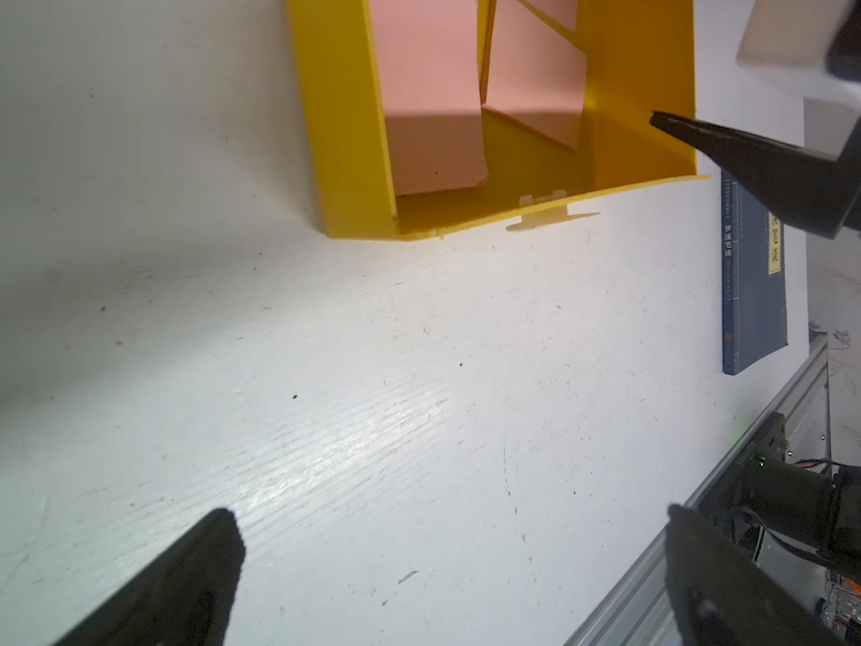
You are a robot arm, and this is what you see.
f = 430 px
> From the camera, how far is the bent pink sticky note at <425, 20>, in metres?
0.187 meters.
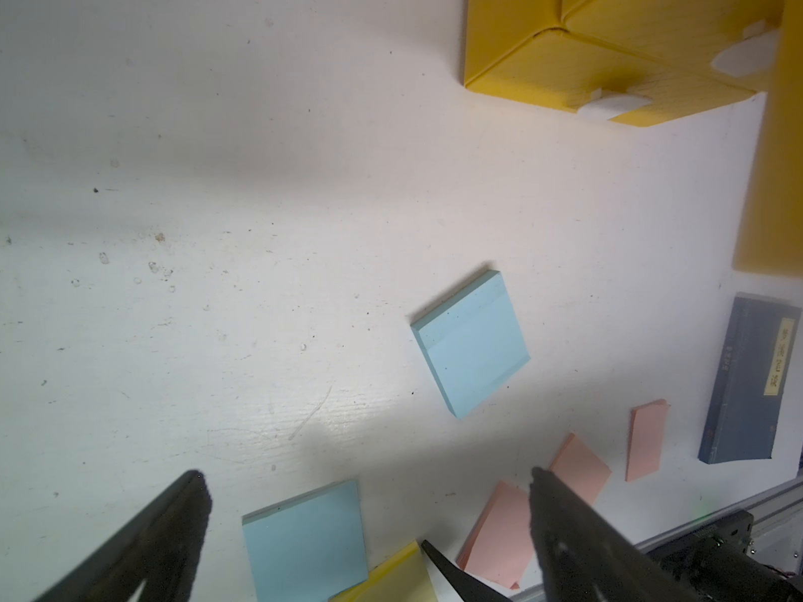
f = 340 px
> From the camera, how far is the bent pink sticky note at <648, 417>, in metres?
0.355 meters.
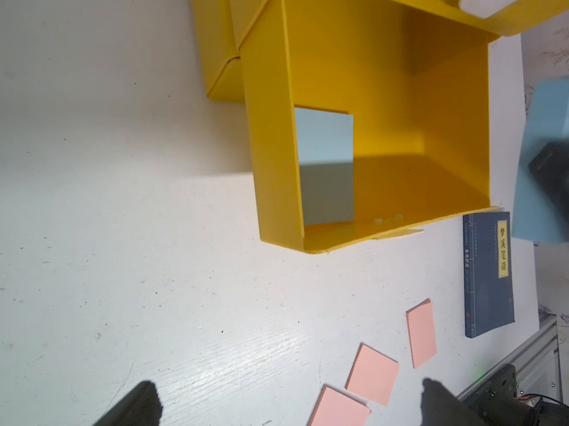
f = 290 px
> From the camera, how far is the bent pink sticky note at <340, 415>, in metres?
0.328 meters.
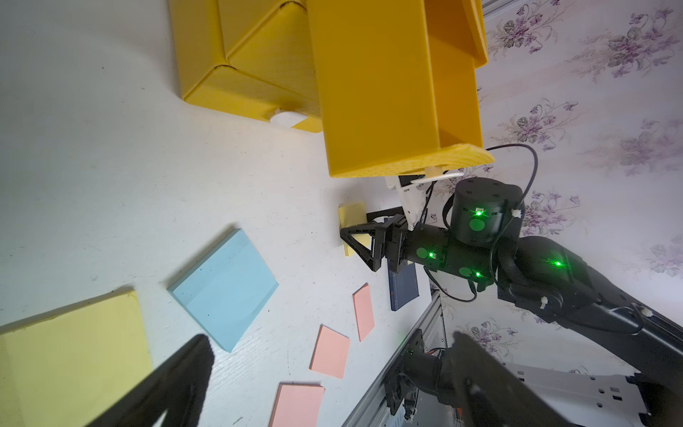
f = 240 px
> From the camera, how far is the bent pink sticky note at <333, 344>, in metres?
0.350 meters.
